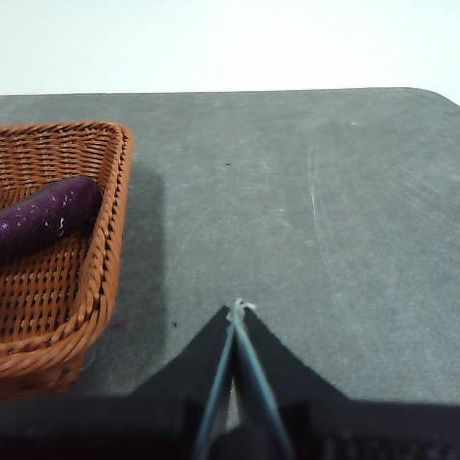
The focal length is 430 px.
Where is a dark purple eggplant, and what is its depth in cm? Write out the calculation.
Pixel: (65, 207)
Opposite edges: (6, 209), (24, 254)
Apparent size = √((24 - 6)² + (254 - 209)²) = 48 px
True size ≈ 3.2 cm
Depth = focal length × true size / apparent size = 430 × 3.2 / 48 = 28.7 cm
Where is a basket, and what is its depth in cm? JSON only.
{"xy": [45, 300], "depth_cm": 28.9}
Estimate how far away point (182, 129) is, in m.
0.578
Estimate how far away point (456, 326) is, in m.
0.293
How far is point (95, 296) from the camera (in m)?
0.211
